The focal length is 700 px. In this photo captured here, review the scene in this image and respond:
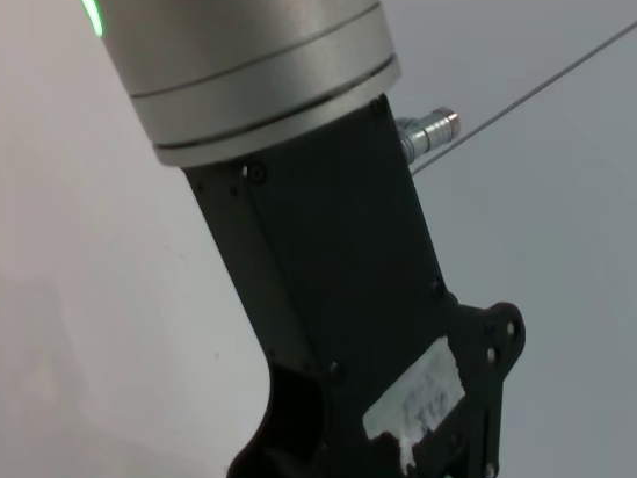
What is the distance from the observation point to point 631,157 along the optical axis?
0.413 m

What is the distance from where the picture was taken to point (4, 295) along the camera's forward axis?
32.6 cm

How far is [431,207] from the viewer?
0.477 metres

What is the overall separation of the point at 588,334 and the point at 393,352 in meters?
0.280

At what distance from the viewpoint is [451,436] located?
6.72 inches

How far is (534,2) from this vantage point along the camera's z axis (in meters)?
0.478

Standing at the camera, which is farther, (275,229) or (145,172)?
(145,172)

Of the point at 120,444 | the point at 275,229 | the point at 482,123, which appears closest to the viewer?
the point at 275,229

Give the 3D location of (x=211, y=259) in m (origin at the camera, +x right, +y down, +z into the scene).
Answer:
(-0.063, 0.012, 0.416)

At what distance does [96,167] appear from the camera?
38.6cm

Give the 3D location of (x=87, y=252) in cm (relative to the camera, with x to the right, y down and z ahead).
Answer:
(-11.7, 0.7, 36.4)

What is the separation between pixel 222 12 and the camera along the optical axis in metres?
0.119

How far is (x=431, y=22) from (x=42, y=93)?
0.281 metres

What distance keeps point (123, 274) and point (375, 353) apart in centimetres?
25.0

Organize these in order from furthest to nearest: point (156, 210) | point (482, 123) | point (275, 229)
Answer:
point (482, 123)
point (156, 210)
point (275, 229)

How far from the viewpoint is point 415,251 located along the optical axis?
0.515ft

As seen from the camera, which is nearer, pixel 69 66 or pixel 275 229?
pixel 275 229

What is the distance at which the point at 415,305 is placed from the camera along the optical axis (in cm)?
15.9

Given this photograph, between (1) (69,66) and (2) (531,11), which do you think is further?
(2) (531,11)

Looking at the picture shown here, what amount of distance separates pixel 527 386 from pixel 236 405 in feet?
0.554

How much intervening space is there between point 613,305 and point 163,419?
25.3 cm

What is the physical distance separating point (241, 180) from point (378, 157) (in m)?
0.032

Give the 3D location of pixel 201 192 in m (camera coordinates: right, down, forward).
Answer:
(-0.024, -0.010, 0.147)
